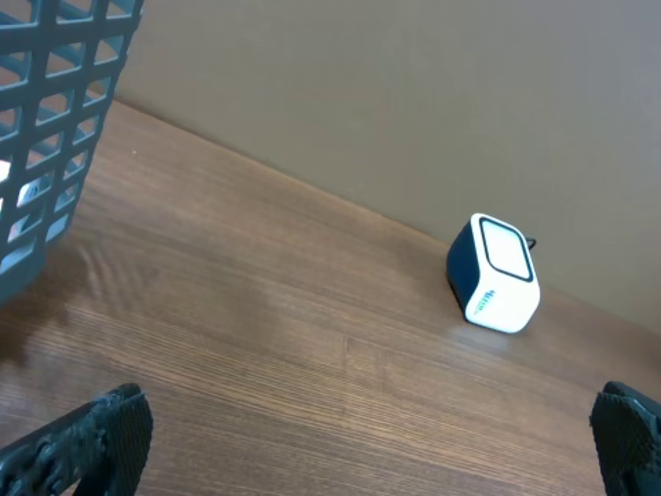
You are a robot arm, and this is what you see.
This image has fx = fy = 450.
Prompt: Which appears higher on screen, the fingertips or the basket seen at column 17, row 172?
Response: the basket seen at column 17, row 172

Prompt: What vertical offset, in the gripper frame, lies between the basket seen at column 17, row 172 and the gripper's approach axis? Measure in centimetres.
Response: up 1.2

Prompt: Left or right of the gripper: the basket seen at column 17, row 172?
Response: left

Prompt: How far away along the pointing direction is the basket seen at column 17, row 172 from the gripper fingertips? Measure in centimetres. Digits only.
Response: 13.4

